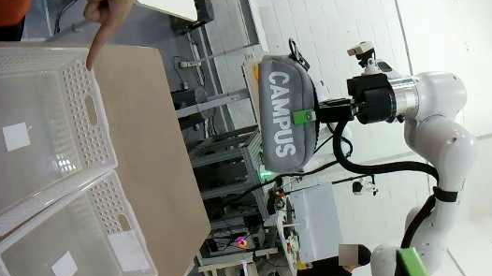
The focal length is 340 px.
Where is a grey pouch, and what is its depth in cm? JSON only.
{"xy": [287, 93], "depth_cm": 57.0}
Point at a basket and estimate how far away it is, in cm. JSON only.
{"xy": [75, 270], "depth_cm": 44.7}
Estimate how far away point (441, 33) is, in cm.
343.1
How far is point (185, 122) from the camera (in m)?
2.650
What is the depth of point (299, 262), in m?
2.625
